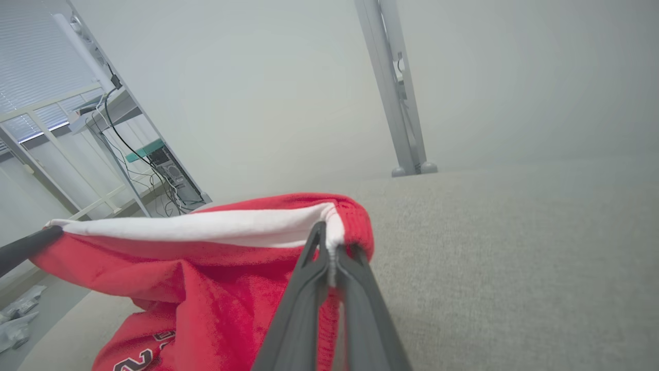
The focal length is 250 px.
> Quick one: depth of the surface at <290, 146>? Report lengths in inches.
30.6 inches
> If I drew a straight line from the surface at <429, 248> to the desk @ <102, 107>, how long would it be? Report lengths in inches.
51.8 inches
> What's nearer the camera in this picture, the surface at <539, 167> or the desk @ <102, 107>?
The surface at <539, 167>
> Say which is more distant from the camera: the surface at <249, 144> or the surface at <554, 73>.
The surface at <249, 144>
> Which is nearest the camera out of the surface at <578, 248> and the surface at <497, 92>?
The surface at <578, 248>
> Check whether the distance from the camera to the surface at <429, 248> exceeds 17 inches. (yes/no)
No
